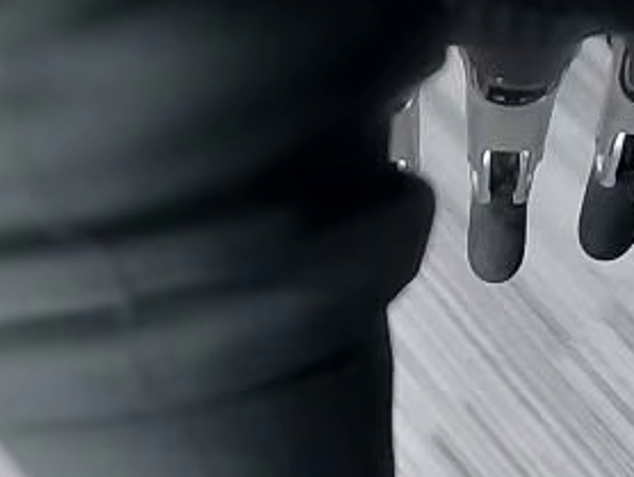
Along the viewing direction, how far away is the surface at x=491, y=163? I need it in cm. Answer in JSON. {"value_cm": 15.2}
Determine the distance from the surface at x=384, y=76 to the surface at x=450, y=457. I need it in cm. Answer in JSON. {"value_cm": 79.1}
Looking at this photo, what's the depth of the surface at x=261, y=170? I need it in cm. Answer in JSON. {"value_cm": 5.7}
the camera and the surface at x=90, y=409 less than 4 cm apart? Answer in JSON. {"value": false}
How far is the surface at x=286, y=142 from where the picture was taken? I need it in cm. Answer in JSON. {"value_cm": 5.7}
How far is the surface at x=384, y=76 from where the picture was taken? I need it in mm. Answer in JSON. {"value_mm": 60}
